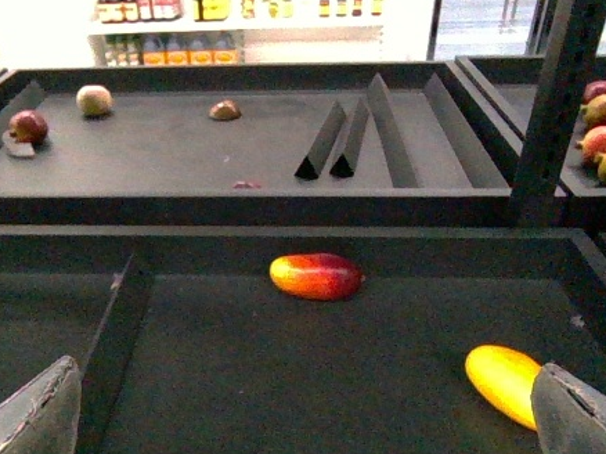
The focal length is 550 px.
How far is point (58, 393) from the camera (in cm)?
8.9
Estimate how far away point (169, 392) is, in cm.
63.3
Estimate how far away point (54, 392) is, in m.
0.087
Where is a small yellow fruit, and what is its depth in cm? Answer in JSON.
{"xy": [501, 371], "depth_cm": 58.3}
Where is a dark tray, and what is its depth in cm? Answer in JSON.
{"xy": [289, 438], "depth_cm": 57.9}
